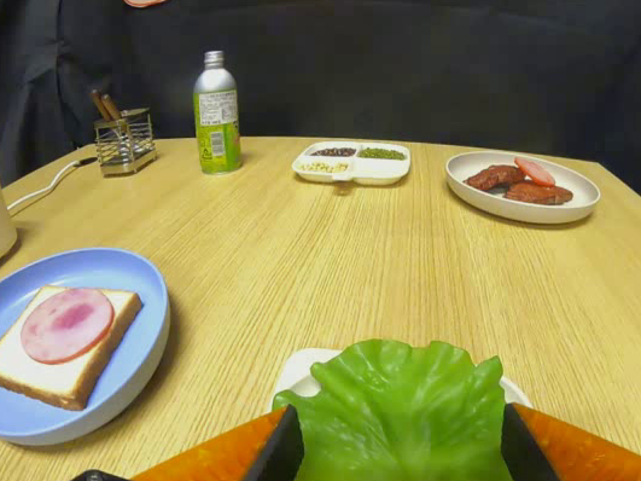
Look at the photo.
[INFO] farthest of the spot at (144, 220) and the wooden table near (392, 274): spot at (144, 220)
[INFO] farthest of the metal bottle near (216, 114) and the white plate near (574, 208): metal bottle
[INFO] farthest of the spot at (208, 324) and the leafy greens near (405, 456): spot at (208, 324)
